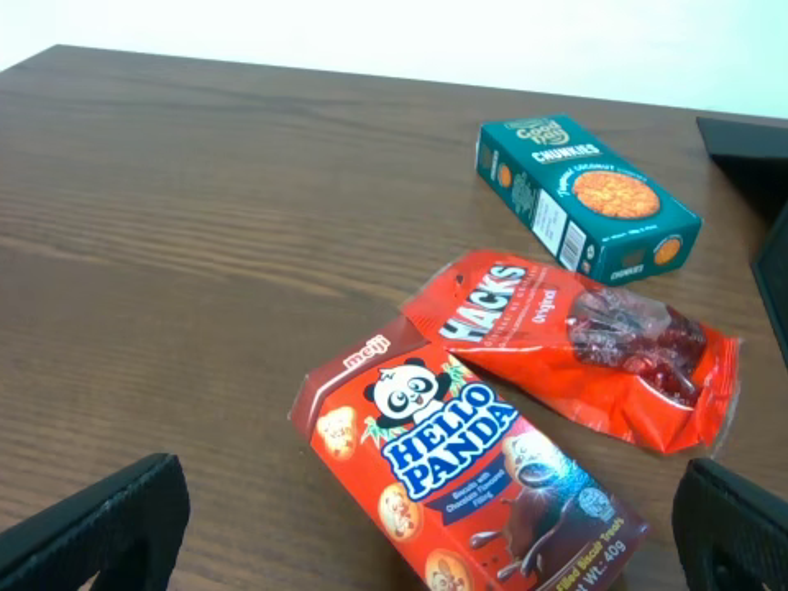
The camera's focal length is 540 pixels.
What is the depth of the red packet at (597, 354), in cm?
26.2
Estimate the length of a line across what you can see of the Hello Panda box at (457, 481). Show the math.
True size ≈ 7.1 cm
Endpoints: (399, 549), (518, 412)
Size in pixels = √((518 − 399)² + (549 − 412)²) = 181 px
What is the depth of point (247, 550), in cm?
21.9
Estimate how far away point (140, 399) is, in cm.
27.0
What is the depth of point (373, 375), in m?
0.234
